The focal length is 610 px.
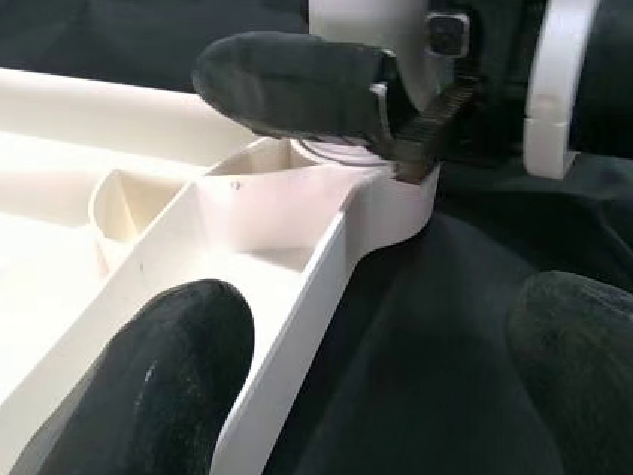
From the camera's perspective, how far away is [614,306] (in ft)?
0.253

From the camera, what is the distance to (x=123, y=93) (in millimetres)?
214

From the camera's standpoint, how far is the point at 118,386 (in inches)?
2.61

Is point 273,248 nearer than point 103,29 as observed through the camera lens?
Yes

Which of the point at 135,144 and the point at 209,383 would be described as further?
the point at 135,144

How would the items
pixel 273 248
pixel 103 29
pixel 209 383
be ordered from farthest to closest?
pixel 103 29 → pixel 273 248 → pixel 209 383

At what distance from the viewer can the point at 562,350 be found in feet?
0.266

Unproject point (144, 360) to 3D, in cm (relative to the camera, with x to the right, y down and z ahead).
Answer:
(-2.0, 1.4, 7.0)

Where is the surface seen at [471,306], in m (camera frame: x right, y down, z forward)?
(0.050, 0.023, 0.194)

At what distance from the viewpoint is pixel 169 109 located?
212 mm

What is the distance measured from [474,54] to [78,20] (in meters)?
0.270

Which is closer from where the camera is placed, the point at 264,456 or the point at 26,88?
the point at 264,456

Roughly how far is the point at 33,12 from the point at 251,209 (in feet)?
0.821

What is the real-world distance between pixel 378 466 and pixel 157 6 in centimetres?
30.5

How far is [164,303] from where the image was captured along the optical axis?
0.282 ft

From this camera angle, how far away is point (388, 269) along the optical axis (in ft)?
0.678

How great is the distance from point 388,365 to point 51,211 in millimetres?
134

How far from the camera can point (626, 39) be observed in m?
0.143

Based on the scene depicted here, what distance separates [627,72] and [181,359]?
126 millimetres

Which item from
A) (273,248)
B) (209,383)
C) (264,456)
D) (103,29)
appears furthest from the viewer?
(103,29)

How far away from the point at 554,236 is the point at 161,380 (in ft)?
0.602

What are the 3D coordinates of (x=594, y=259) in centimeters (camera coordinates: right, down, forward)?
(9.8, 0.8, 21.1)

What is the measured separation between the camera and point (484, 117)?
0.166 meters
